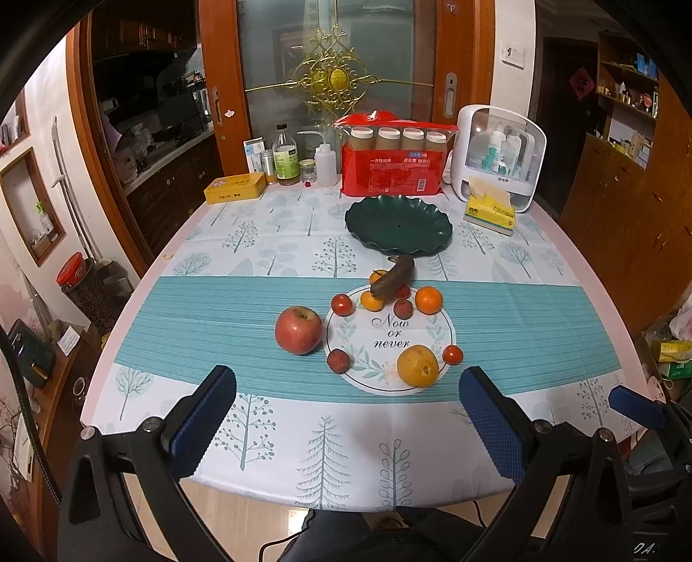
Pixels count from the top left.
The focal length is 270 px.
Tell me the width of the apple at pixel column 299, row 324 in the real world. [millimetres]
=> 64 millimetres
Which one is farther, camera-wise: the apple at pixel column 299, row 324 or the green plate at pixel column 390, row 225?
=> the green plate
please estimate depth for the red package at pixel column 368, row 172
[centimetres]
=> 63.7 centimetres
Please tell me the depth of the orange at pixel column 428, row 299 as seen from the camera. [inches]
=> 15.7 inches
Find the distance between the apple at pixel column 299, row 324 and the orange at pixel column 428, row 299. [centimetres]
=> 20.0 centimetres
